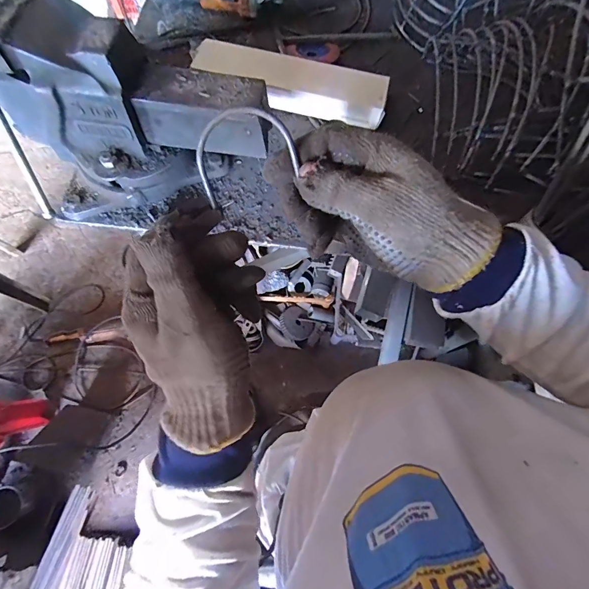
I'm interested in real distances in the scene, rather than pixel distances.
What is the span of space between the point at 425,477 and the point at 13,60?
1.684 ft

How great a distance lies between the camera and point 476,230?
0.23 metres

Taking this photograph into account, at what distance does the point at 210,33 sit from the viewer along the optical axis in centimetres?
62.4

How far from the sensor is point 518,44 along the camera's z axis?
1.501 ft

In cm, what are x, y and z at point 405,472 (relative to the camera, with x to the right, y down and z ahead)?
(7.3, 11.6, 24.5)

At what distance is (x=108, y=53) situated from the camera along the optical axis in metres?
0.37

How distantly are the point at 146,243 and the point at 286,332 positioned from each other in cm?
110.5

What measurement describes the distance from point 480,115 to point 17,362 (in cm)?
156.3

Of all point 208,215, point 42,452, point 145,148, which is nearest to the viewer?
point 208,215

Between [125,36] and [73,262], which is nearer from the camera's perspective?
[125,36]

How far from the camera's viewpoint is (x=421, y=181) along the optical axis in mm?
220

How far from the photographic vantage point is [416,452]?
0.840 ft

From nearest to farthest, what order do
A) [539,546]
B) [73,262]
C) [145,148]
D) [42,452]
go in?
[539,546]
[145,148]
[42,452]
[73,262]

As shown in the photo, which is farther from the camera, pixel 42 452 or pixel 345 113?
pixel 42 452

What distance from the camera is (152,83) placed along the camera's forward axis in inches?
16.25

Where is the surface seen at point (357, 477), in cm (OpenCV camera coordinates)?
(4.3, 12.5, 25.6)

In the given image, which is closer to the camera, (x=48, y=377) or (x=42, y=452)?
(x=42, y=452)

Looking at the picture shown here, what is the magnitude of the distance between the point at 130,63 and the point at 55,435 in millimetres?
1273

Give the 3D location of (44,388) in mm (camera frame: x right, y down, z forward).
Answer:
(-874, 325, 1254)

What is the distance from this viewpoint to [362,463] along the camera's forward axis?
0.27m

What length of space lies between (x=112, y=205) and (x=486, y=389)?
49.8cm

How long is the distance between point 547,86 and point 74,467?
4.472 feet

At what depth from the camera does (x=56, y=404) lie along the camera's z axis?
123.7cm
